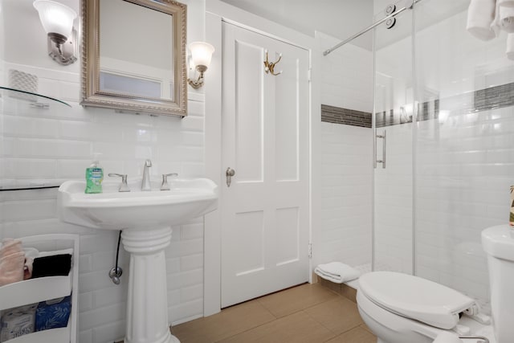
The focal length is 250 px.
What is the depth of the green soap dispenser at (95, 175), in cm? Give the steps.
Edge pixels: (94, 161), (94, 193)
Real span ≈ 16.0 cm
Span in the image = 193 − 161 = 32 px
Depth = focal length × real span / span in the image = 250 × 16.0 / 32 = 125.0 cm
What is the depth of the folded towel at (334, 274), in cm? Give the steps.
Edge pixels: (317, 265), (357, 279)
Real span ≈ 34.0 cm
Span in the image = √((357 − 317)² + (279 − 265)²) = 42 px
Depth = focal length × real span / span in the image = 250 × 34.0 / 42 = 202.4 cm
